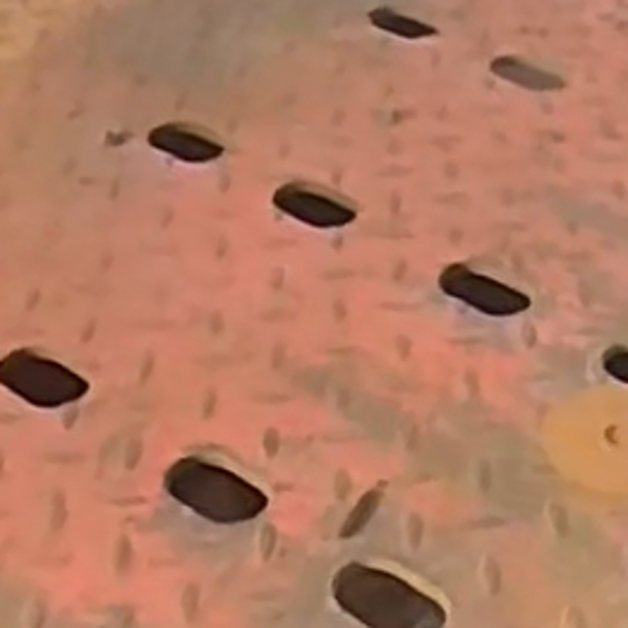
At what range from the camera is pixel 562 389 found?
2.455 ft

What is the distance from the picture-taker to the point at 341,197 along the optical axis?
0.896 meters

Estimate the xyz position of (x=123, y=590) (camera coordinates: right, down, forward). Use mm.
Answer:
(-84, 123, 670)

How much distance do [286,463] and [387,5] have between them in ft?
1.521

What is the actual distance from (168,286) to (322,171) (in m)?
0.135

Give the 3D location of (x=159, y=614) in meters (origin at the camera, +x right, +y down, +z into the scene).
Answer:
(-0.067, 0.131, 0.656)

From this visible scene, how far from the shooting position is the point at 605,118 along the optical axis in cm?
93.2

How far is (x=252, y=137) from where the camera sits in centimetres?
95.2

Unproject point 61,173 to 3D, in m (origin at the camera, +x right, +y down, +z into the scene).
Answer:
(-0.151, -0.083, 0.944)

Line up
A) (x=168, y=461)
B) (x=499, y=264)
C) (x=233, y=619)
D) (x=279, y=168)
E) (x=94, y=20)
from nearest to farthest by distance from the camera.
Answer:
(x=233, y=619) → (x=168, y=461) → (x=499, y=264) → (x=279, y=168) → (x=94, y=20)

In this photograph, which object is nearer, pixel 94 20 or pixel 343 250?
pixel 343 250

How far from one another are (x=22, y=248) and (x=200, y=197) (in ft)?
0.346

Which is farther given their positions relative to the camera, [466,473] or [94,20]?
[94,20]

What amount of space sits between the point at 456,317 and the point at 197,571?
21.1cm

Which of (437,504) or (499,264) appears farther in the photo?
(499,264)

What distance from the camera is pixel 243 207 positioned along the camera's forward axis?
89.4 cm

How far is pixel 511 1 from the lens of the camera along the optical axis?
106.6 centimetres

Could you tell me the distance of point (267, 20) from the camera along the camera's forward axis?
1.071 metres

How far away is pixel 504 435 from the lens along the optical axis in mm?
725

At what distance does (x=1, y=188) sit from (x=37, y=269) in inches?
3.71

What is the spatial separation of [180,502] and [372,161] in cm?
29.6

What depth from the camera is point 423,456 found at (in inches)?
27.86

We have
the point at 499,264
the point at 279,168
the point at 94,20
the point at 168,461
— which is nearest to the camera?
the point at 168,461
